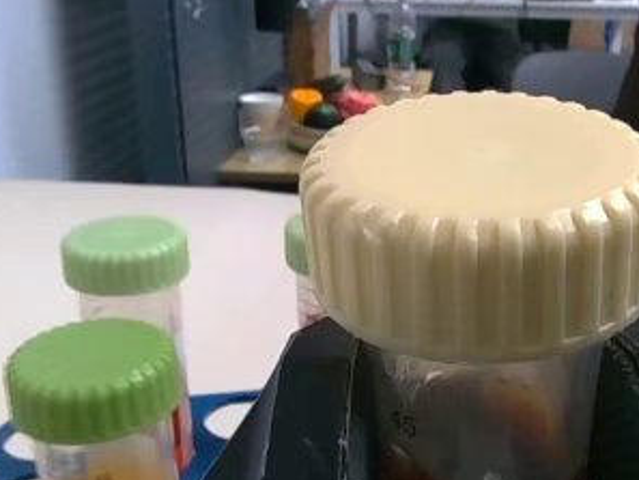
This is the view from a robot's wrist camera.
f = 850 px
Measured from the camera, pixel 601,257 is 0.063 meters away.
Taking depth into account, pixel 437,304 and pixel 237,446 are 0.021 meters apart.
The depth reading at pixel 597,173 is 0.069 meters.
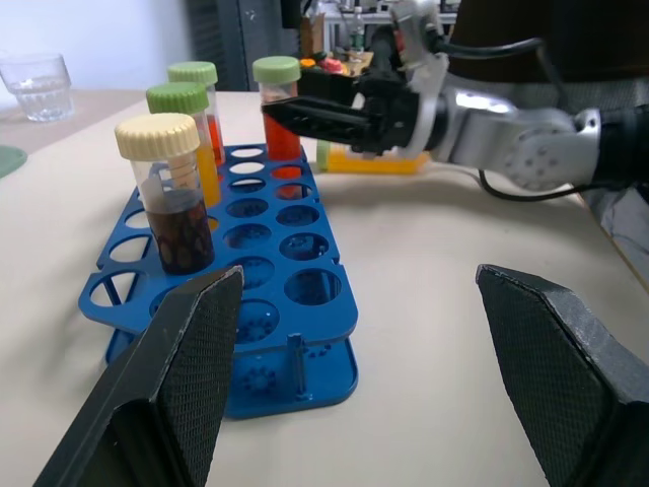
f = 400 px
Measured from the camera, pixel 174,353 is 0.064 meters away.
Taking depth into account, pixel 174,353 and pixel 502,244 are 0.289 meters apart.
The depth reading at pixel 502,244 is 0.304 meters.
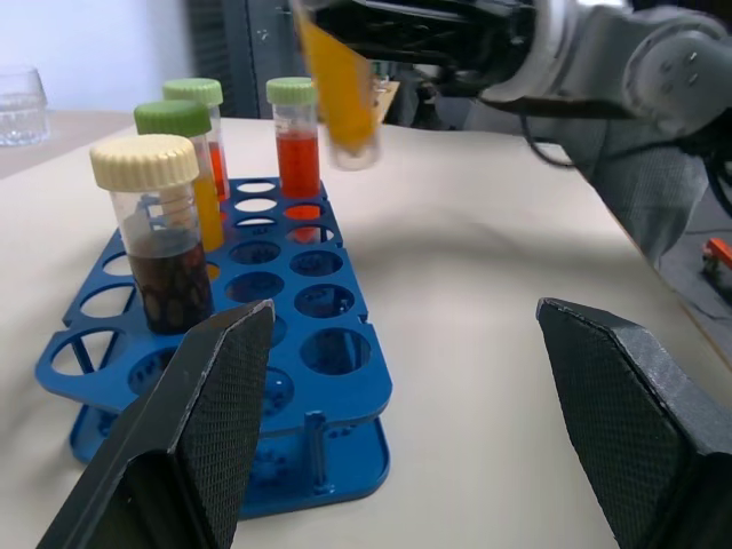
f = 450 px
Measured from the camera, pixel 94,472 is 0.056 meters away.
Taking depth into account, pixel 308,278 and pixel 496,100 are 0.148 meters apart.
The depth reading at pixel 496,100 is 0.256 meters.
